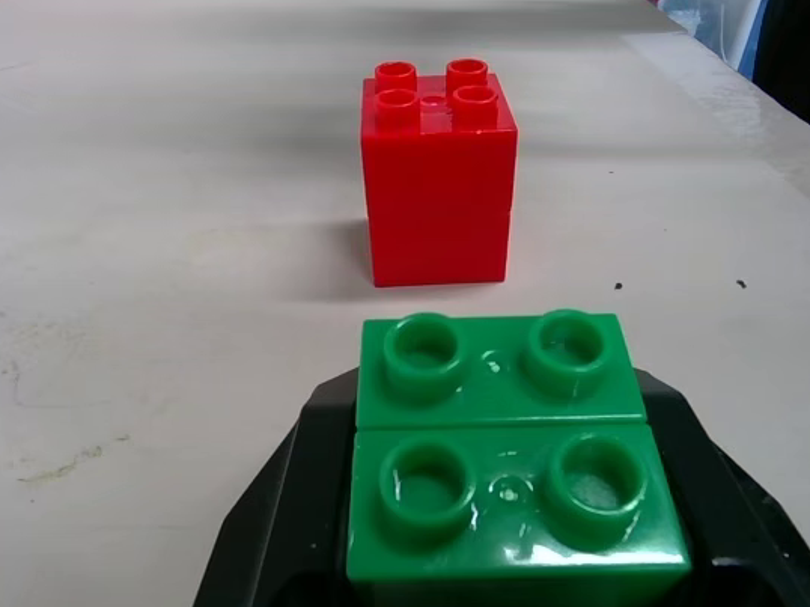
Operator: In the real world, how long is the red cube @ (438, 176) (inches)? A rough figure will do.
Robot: 2 in.
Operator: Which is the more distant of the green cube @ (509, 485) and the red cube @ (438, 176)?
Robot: The red cube.
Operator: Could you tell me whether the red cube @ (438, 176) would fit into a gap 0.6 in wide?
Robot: Nope.
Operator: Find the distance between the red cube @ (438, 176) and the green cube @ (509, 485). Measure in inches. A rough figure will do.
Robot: 3 in.
